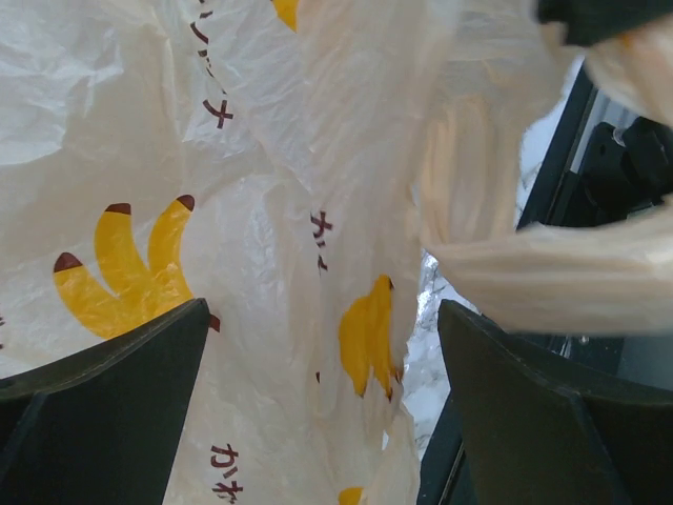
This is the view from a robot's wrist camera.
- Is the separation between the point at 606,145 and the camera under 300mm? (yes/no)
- No
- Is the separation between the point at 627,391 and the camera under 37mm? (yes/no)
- No
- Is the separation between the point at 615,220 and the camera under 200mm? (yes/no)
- No
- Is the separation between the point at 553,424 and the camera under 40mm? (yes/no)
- No
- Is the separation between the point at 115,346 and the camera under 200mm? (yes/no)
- Yes
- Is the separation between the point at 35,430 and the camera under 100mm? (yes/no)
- Yes
